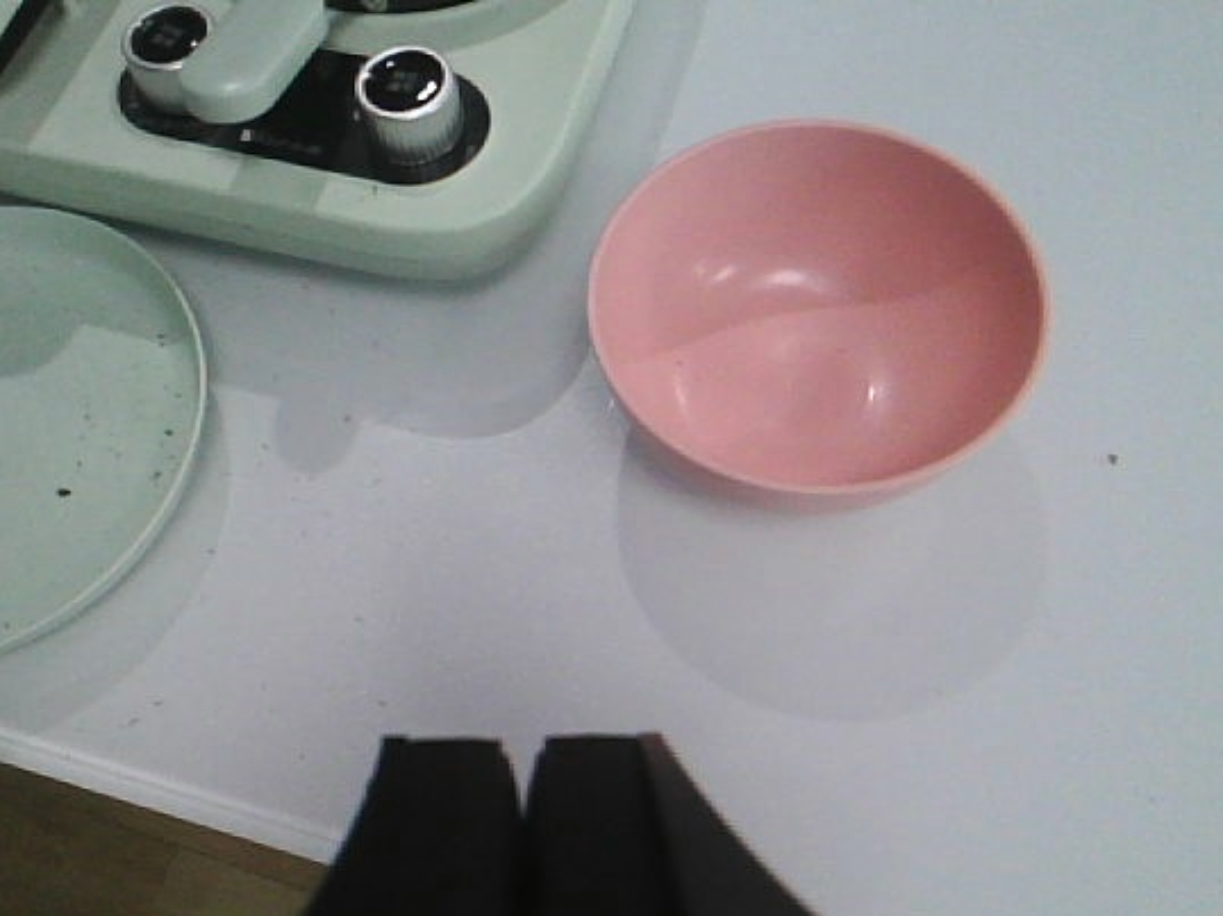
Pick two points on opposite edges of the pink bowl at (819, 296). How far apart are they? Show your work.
Real size ≈ 13.2 cm
Opposite edges: (619, 209), (1012, 406)
Apparent size = sqrt((1012 - 619)^2 + (406 - 209)^2) = 440 px
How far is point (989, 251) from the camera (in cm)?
34.3
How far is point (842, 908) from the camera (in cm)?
31.9
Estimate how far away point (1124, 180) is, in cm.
41.6
